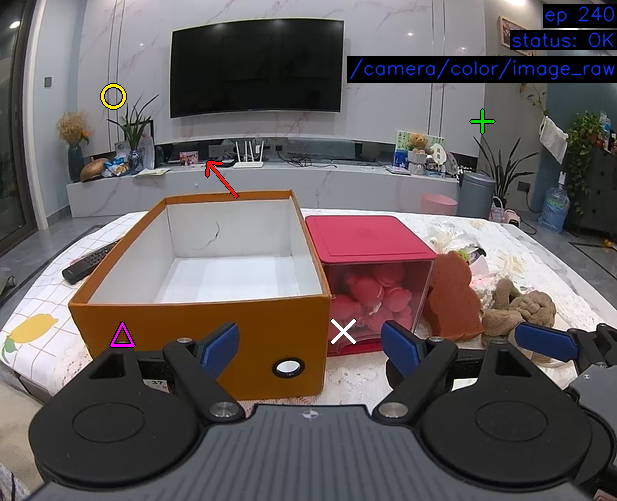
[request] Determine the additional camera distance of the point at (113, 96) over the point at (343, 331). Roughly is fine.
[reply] ~1.34m
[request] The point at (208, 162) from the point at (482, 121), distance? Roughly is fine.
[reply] ~2.16m
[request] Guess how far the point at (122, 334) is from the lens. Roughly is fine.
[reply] ~0.20m
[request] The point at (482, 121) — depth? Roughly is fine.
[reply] ~1.82m
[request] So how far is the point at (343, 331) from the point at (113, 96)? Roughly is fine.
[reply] ~2.51m
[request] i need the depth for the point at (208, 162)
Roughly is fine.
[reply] ~1.92m
